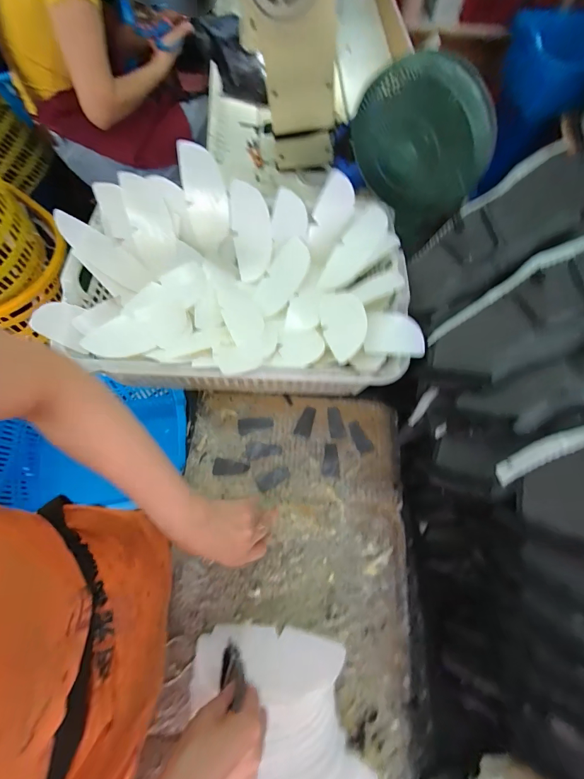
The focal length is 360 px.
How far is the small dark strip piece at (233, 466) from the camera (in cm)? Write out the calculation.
Opposite edges: (213, 465), (249, 469)
Real span ≈ 5.5 cm
Span in the image = √((249 - 213)² + (469 - 465)²) = 36 px
Distance = focal length · real span / span in the image = 360 · 5.5 / 36 = 55.0 cm
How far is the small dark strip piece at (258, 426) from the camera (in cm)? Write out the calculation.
Opposite edges: (237, 428), (273, 419)
Real span ≈ 5.9 cm
Span in the image = √((273 - 237)² + (428 - 419)²) = 37 px
Distance = focal length · real span / span in the image = 360 · 5.9 / 37 = 57.4 cm
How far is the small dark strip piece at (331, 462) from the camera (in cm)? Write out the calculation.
Opposite edges: (331, 443), (331, 477)
Real span ≈ 5.4 cm
Span in the image = 477 - 443 = 34 px
Distance = focal length · real span / span in the image = 360 · 5.4 / 34 = 57.2 cm
